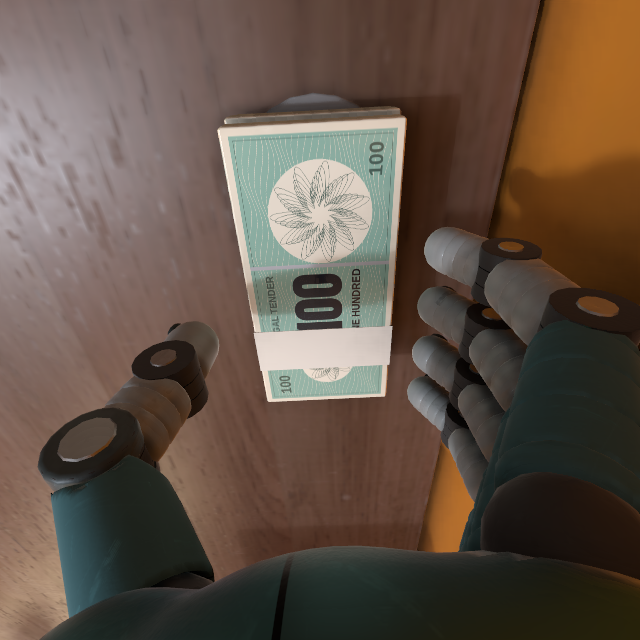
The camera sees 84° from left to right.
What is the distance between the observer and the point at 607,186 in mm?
114

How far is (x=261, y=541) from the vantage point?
36.7 cm

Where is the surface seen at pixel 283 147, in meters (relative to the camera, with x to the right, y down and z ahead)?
(-0.013, -0.063, 0.130)

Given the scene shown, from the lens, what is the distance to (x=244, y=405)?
10.08 inches

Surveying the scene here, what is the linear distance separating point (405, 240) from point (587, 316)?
0.412ft

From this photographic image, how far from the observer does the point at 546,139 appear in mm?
143

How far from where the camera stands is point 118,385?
24.3 cm

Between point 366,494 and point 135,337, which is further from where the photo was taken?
point 366,494

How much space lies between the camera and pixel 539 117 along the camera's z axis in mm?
147

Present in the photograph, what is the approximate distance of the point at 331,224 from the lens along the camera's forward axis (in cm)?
14.7

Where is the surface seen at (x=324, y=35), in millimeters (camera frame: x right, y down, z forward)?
(2, -113, 141)

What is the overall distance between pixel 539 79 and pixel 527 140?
0.02 meters

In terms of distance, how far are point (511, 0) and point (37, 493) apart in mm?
458

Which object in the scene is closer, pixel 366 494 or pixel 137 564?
pixel 137 564

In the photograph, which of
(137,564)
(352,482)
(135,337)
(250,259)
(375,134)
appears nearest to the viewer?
(137,564)

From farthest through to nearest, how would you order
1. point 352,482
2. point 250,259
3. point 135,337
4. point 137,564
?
point 352,482
point 135,337
point 250,259
point 137,564

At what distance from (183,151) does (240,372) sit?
5.34 inches

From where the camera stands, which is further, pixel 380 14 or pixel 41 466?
pixel 380 14

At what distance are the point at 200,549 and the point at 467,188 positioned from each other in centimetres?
18.0

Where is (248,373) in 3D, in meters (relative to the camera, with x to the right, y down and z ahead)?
(-0.048, 0.036, 0.239)

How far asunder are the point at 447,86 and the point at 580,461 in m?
0.16

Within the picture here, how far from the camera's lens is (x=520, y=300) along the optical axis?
8.6cm

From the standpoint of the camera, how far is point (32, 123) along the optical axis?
15.6 centimetres
